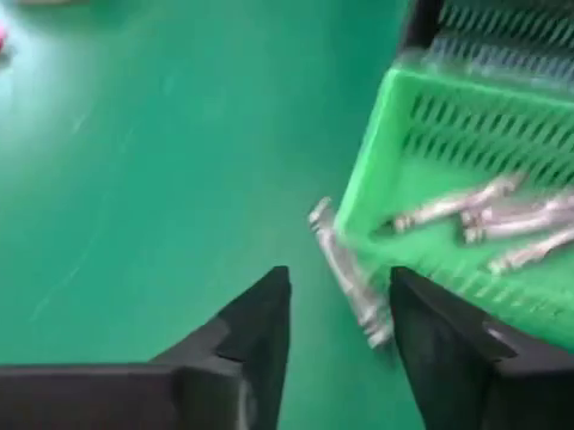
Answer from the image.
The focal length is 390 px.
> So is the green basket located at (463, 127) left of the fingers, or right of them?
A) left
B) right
B
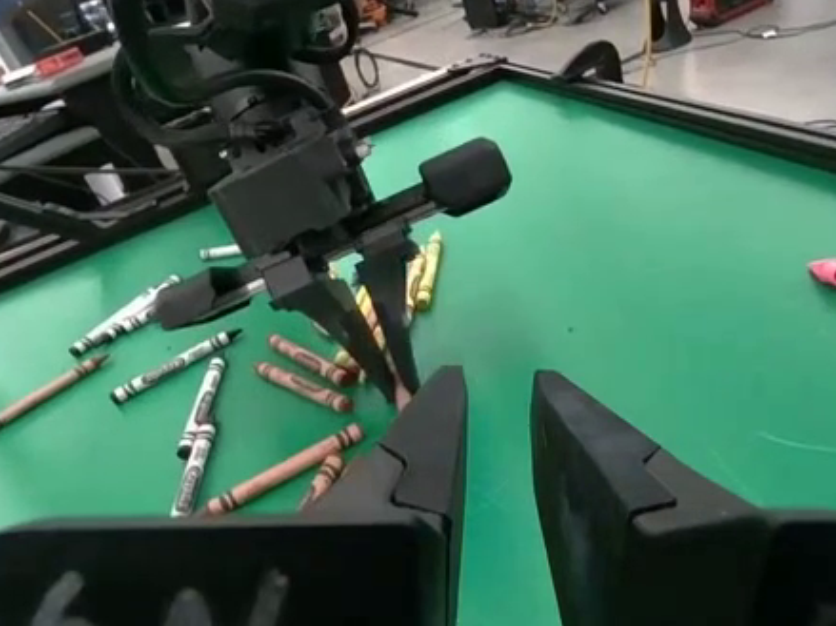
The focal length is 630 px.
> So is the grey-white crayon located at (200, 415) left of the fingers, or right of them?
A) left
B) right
A
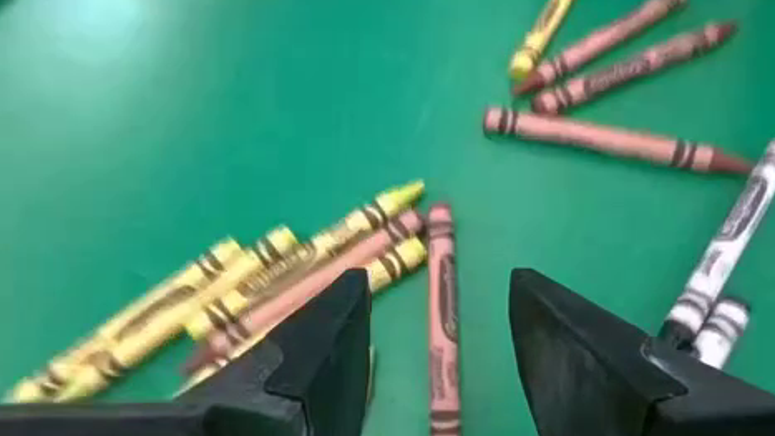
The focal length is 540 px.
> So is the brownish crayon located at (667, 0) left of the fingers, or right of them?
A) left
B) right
B
